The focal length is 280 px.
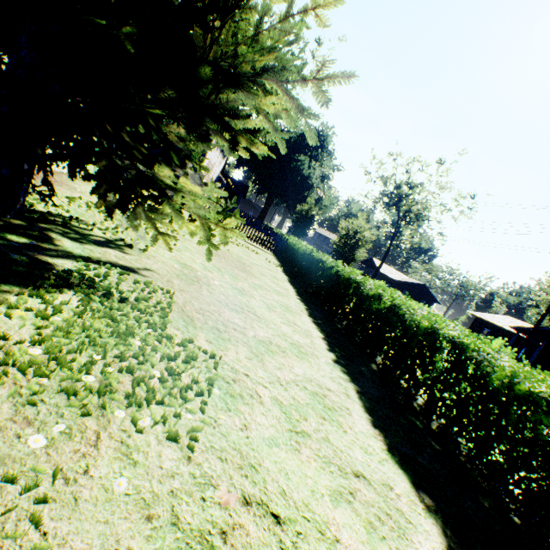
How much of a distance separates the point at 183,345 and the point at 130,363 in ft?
2.73

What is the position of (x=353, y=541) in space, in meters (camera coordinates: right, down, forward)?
(0.60, 2.02, 2.08)

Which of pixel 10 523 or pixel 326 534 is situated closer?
pixel 10 523

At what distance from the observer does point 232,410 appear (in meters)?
2.76

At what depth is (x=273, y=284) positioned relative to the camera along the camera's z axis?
10172 mm

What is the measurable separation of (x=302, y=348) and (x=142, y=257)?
3.73m

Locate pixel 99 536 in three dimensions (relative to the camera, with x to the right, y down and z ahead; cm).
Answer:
(-89, 133, 140)

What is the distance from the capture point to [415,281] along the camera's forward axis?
60438mm

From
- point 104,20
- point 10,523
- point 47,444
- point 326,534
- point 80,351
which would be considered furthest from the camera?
point 104,20

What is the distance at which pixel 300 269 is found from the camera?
52.9 feet

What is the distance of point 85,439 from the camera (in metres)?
1.80

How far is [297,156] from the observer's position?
2235 inches

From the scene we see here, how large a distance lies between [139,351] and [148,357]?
0.10m

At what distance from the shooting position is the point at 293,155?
189ft

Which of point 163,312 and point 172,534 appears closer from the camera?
point 172,534

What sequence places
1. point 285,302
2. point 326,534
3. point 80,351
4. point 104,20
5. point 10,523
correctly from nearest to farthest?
point 10,523
point 326,534
point 80,351
point 104,20
point 285,302

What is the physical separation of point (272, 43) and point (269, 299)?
5663 mm

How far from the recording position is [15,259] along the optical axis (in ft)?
10.8

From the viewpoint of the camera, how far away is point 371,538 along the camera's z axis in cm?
219

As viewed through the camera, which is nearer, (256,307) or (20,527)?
(20,527)

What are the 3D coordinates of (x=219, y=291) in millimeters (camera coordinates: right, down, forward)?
(-1228, 371, 6094)

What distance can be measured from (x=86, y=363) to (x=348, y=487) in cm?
261

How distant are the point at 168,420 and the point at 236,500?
2.59 feet
